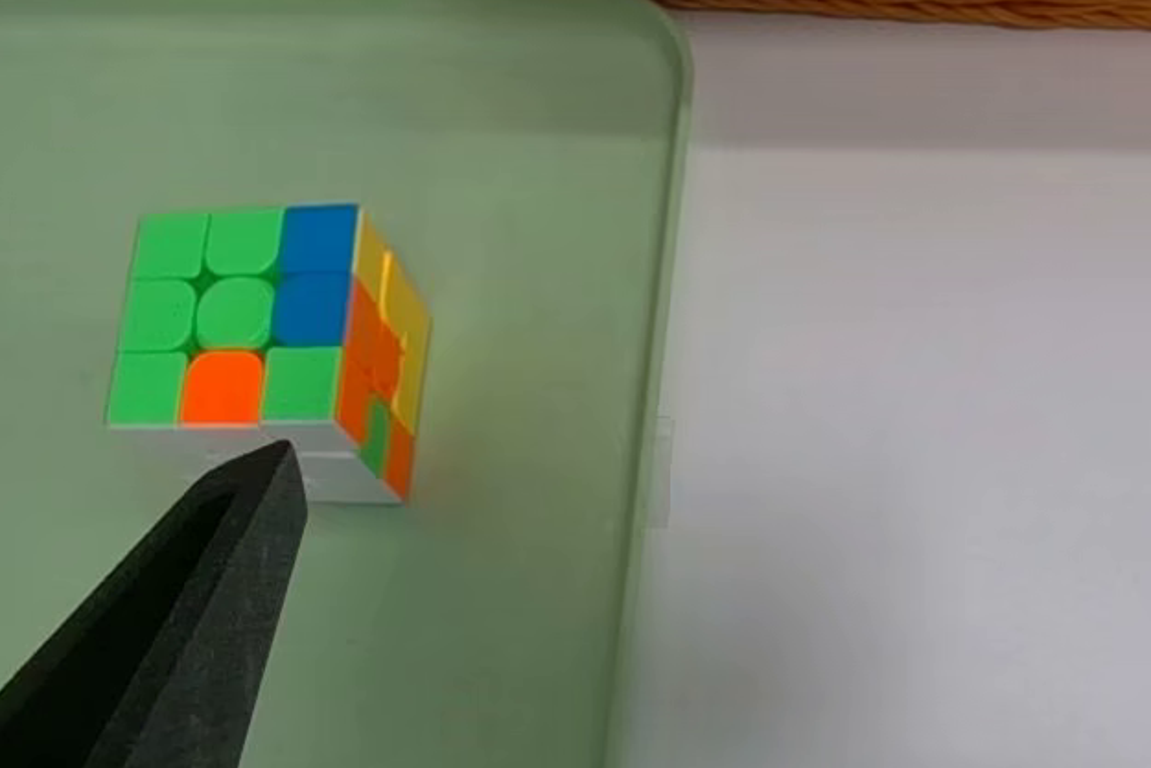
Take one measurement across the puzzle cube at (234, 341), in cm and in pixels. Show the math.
Physical size: about 7.5 cm
Opposite edges: (121, 329), (424, 362)
Size in the image = sqrt((424 - 121)^2 + (362 - 329)^2) = 305 px
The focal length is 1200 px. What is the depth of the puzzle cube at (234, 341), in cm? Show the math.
Distance = focal length * physical size / size in the image = 1200 * 7.5 / 305 = 29.5 cm
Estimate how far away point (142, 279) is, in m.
0.281
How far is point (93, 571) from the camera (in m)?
0.322
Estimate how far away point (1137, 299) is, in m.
0.315
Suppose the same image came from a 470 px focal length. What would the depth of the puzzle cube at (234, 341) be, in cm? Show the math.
Distance = focal length * physical size / size in the image = 470 * 7.5 / 305 = 11.6 cm
